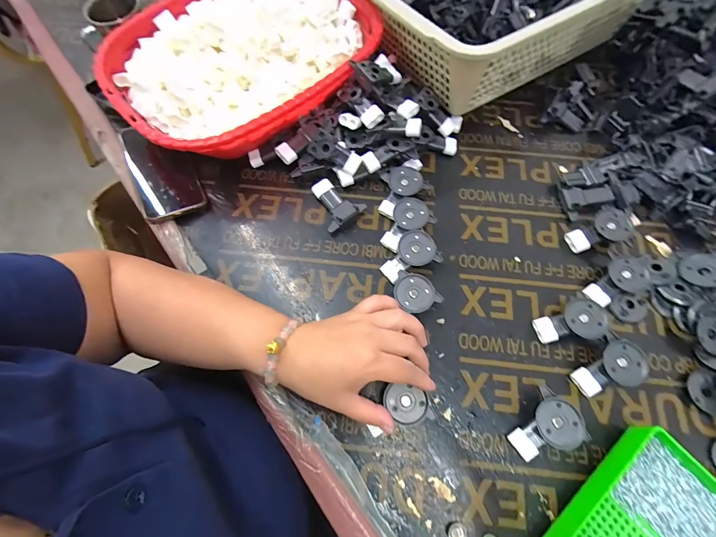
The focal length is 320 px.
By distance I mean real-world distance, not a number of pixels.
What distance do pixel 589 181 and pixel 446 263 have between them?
22.6 cm

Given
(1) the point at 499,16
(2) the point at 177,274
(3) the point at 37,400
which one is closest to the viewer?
(3) the point at 37,400

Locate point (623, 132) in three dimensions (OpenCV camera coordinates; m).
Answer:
(0.371, -0.190, 0.451)

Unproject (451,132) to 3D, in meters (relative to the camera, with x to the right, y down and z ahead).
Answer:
(0.130, -0.189, 0.447)

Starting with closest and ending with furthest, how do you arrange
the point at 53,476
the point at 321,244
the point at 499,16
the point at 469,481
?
1. the point at 53,476
2. the point at 469,481
3. the point at 321,244
4. the point at 499,16

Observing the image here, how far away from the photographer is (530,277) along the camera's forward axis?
0.390 m

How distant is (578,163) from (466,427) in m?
0.385

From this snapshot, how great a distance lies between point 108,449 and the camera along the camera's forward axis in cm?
19.7

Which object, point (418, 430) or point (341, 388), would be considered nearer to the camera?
point (341, 388)

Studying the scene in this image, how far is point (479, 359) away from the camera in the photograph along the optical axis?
35.5 cm

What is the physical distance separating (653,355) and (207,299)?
0.483 m

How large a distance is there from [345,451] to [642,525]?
27.2cm

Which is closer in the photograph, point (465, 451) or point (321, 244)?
point (465, 451)

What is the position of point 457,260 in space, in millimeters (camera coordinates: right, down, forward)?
(122, -10, 398)

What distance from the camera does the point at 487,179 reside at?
1.449 feet

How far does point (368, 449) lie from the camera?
12.77 inches

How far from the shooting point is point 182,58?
423 mm

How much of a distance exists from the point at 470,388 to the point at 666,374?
21.1 centimetres

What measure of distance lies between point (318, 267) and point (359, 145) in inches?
6.72

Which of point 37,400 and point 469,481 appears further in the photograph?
point 469,481

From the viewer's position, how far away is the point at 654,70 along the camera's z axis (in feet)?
1.499

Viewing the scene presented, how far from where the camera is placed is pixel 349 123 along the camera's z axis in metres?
0.407

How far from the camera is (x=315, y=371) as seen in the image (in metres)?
0.278
